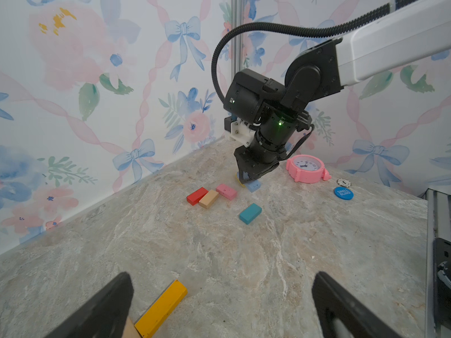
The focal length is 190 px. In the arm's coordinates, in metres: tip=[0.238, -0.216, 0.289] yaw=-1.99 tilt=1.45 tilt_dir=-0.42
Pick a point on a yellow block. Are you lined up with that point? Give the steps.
Yellow block: pixel (147, 325)
Going straight down, the gripper lands: below the picture
Gap right in the picture ~ -0.133 m
Gap up in the picture ~ 0.075 m
Picture right, in the arm's axes = (cos(yaw), sin(yaw)) = (cos(-1.99), sin(-1.99)) = (-0.407, -0.913)
Picture up, in the arm's axes = (-sin(yaw), cos(yaw)) = (0.913, -0.407)
Move = gap right * picture right + gap up * picture up = -0.133 * (-0.407, -0.913) + 0.075 * (0.913, -0.407) = (0.123, 0.091) m
New position = tip + move = (0.238, -0.216) + (0.123, 0.091) = (0.361, -0.125) m
Distance to move = sqrt(0.123**2 + 0.091**2) = 0.153 m
Lined up (within 0.02 m)? 0.153 >= 0.02, so no
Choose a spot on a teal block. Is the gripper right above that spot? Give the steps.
Teal block: pixel (251, 213)
Going straight down, the gripper lands: below the picture
Gap right in the picture ~ 0.062 m
Gap up in the picture ~ 0.303 m
Picture right, in the arm's axes = (cos(yaw), sin(yaw)) = (cos(-1.99), sin(-1.99)) = (-0.407, -0.913)
Picture up, in the arm's axes = (-sin(yaw), cos(yaw)) = (0.913, -0.407)
Move = gap right * picture right + gap up * picture up = 0.062 * (-0.407, -0.913) + 0.303 * (0.913, -0.407) = (0.251, -0.180) m
New position = tip + move = (0.238, -0.216) + (0.251, -0.180) = (0.489, -0.396) m
Distance to move = sqrt(0.251**2 + (-0.180)**2) = 0.309 m
Lined up (within 0.02 m)? 0.309 >= 0.02, so no
